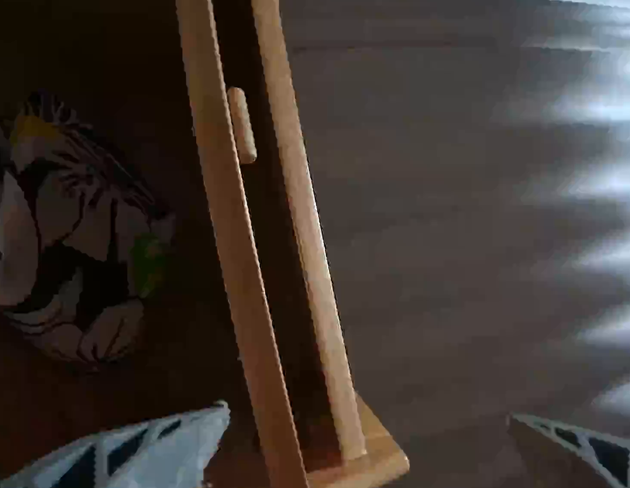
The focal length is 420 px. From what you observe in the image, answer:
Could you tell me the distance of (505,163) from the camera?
3.835 ft

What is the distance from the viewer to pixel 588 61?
1.235m

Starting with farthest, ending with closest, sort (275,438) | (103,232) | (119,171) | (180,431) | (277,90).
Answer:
(119,171), (103,232), (277,90), (275,438), (180,431)

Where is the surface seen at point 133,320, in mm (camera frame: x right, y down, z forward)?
(-134, 54, 309)

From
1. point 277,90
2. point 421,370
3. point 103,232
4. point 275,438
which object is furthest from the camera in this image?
point 421,370

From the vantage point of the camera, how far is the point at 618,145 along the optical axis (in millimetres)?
1234

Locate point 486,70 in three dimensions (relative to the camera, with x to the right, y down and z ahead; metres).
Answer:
(0.483, -0.510, 1.174)

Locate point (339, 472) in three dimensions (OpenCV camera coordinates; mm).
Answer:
(11, 118, 204)

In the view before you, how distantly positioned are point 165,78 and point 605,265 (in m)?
1.322

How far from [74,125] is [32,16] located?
0.132 m

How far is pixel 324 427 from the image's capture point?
22.2cm

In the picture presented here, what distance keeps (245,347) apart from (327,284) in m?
0.059

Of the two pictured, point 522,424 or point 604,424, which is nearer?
point 522,424

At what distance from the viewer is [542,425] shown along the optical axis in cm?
8.6

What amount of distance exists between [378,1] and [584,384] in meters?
1.293

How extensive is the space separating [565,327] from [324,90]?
38.55 inches

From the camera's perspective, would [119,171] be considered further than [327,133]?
No

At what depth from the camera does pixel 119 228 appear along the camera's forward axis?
0.319 meters

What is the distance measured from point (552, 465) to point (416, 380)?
1068mm

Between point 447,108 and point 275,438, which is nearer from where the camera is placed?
point 275,438

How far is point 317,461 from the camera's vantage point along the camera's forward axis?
0.217m

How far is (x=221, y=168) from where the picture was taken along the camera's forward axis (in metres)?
0.199

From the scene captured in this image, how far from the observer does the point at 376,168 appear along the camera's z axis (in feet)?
3.642
